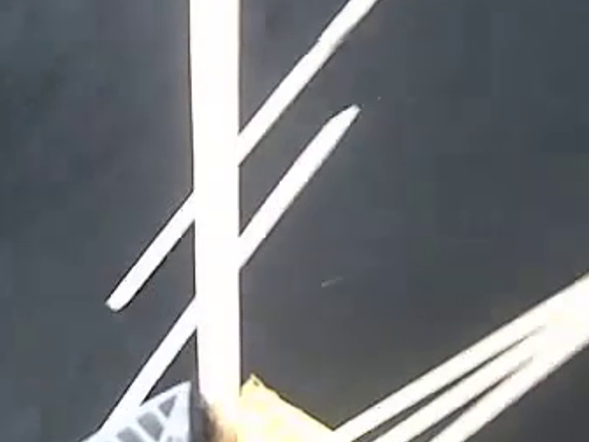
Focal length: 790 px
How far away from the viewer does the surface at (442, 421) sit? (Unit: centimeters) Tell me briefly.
The distance between the lens and the surface at (442, 421) is 30.9 cm.

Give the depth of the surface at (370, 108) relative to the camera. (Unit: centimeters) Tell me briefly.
The camera sees the surface at (370, 108) at a depth of 31.4 cm.

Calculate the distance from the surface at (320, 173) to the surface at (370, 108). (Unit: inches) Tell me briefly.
The distance from the surface at (320, 173) to the surface at (370, 108) is 1.3 in.

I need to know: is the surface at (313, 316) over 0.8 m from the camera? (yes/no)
No.

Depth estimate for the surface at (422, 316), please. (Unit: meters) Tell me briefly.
The estimated depth of the surface at (422, 316) from the camera is 0.313 m.

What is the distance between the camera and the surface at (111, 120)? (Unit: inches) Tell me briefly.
Measured from the camera, the surface at (111, 120) is 11.6 in away.

